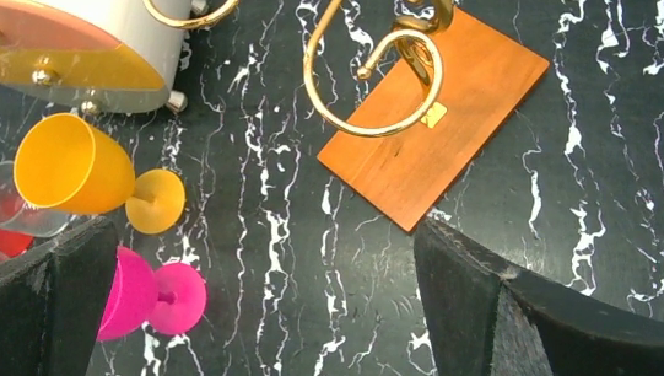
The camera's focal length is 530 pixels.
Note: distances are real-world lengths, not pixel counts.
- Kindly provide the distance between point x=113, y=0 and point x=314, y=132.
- Approximately 239 mm.
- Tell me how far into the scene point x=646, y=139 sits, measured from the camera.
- The depth is 502 mm.
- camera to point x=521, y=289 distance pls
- Around 95 mm.
